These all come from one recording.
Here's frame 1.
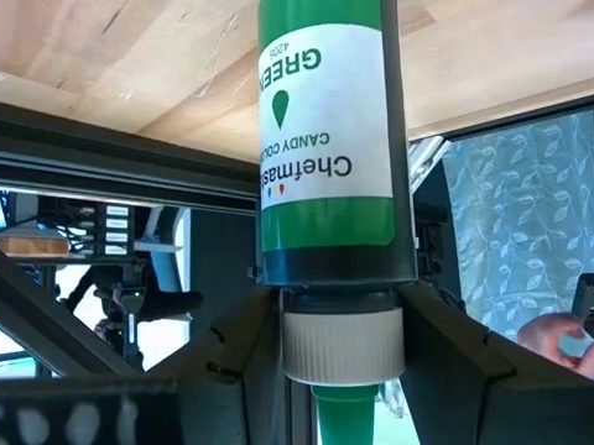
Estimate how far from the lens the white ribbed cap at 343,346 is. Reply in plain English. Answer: The white ribbed cap at 343,346 is at a depth of 83 mm.
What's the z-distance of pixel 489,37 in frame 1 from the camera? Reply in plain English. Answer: Judging by eye, pixel 489,37 in frame 1 is 131 mm from the camera.
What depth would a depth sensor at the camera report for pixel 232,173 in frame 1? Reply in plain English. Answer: In camera coordinates, pixel 232,173 in frame 1 has a depth of 257 mm.
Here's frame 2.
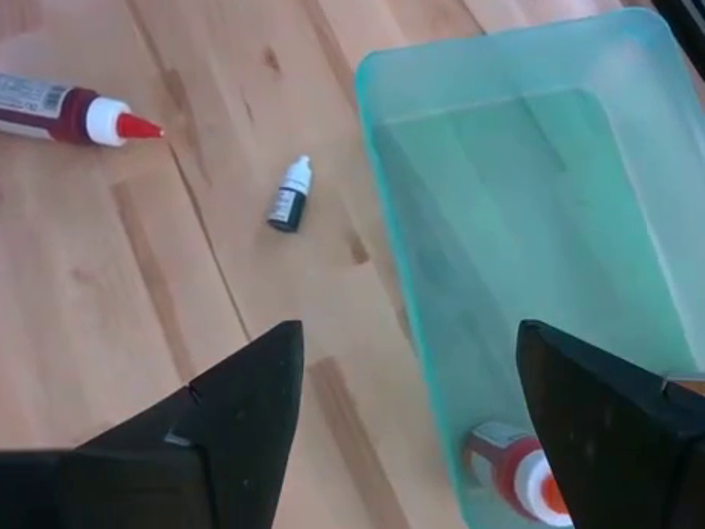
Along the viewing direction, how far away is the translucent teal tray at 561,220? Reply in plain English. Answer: Relative to the camera, the translucent teal tray at 561,220 sits at a depth of 322 mm.
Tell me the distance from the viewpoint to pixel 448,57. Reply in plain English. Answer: Relative to the camera, pixel 448,57 sits at a depth of 292 mm.
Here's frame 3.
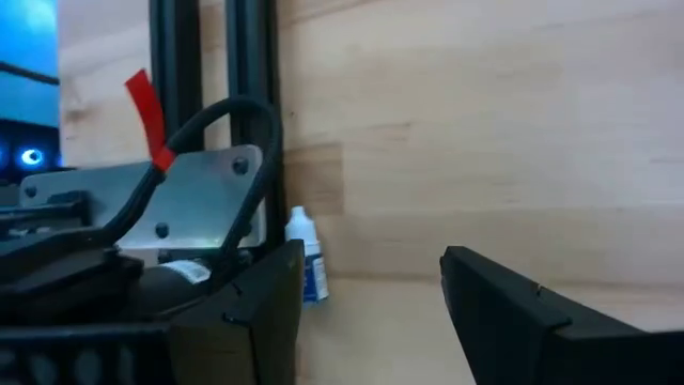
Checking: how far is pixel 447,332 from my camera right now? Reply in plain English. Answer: Pixel 447,332 sits 164 mm from the camera.
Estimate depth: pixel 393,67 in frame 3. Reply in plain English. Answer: Pixel 393,67 in frame 3 is at a depth of 170 mm.
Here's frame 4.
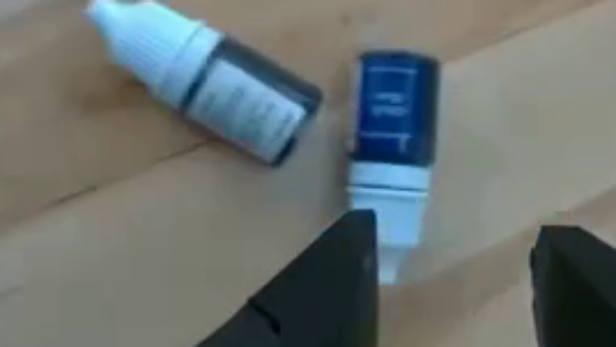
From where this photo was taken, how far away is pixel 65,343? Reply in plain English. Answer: Judging by eye, pixel 65,343 is 163 mm from the camera.
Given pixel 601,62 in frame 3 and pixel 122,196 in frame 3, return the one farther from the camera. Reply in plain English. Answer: Of pixel 601,62 in frame 3 and pixel 122,196 in frame 3, the one sitting further away is pixel 122,196 in frame 3.
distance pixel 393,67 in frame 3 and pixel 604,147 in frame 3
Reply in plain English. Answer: Measured point to point, pixel 393,67 in frame 3 and pixel 604,147 in frame 3 are 98 mm apart.
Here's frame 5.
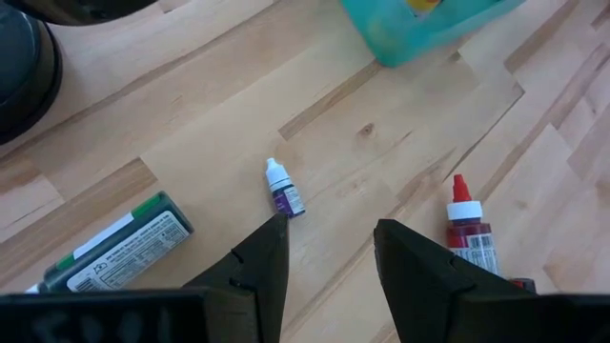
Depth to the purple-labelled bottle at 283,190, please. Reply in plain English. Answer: The camera sees the purple-labelled bottle at 283,190 at a depth of 227 mm.
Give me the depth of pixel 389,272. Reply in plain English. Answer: The distance between the camera and pixel 389,272 comes out to 92 mm.
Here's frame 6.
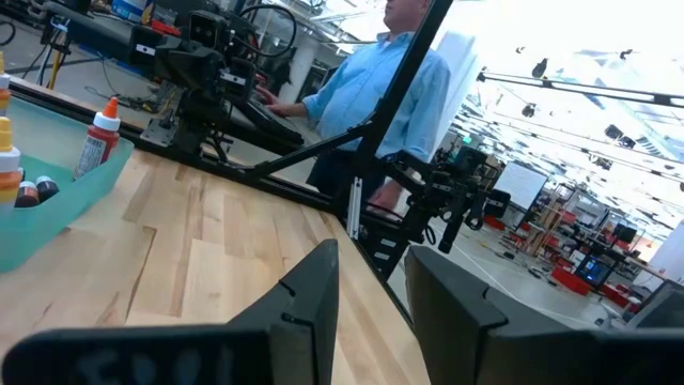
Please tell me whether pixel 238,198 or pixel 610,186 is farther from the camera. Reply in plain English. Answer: Between pixel 238,198 and pixel 610,186, the object deeper in the scene is pixel 610,186.
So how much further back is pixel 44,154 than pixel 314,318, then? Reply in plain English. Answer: In this image, pixel 44,154 is behind pixel 314,318 by roughly 350 mm.
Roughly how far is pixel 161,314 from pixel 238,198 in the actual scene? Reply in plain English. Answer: The real-world distance between pixel 161,314 and pixel 238,198 is approximately 248 mm.
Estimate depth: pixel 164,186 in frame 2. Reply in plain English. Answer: The estimated depth of pixel 164,186 in frame 2 from the camera is 324 mm.
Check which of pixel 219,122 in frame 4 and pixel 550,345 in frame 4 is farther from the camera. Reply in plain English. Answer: Checking pixel 219,122 in frame 4 against pixel 550,345 in frame 4, the farther from the camera turns out to be pixel 219,122 in frame 4.
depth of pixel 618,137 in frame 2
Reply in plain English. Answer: The z-distance from the camera to pixel 618,137 in frame 2 is 335 mm.
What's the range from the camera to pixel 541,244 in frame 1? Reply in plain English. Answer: The z-distance from the camera to pixel 541,244 in frame 1 is 1746 mm.
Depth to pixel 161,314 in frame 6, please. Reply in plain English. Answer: The distance between the lens and pixel 161,314 in frame 6 is 271 mm.
